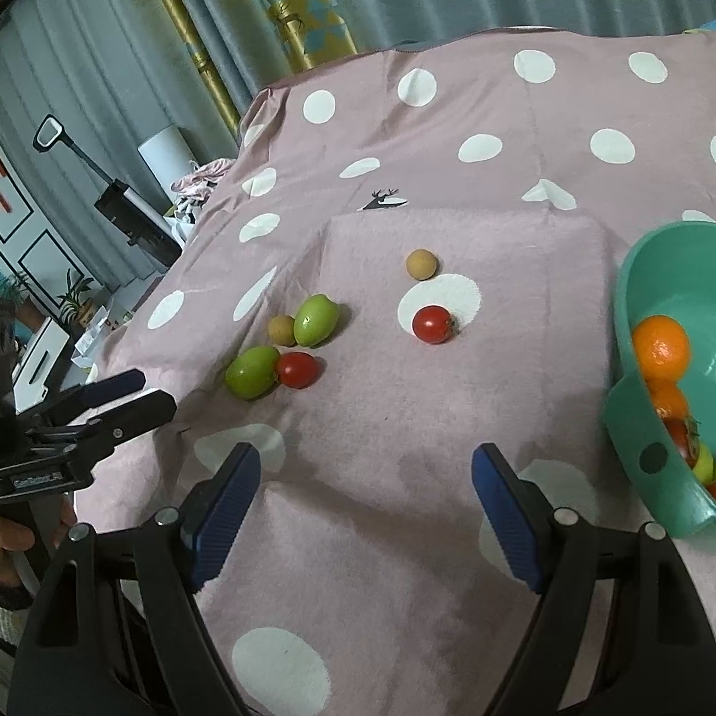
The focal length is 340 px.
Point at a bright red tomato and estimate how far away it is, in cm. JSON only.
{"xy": [433, 321], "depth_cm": 23.0}
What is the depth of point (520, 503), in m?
0.077
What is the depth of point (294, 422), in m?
0.242
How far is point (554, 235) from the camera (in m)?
0.239
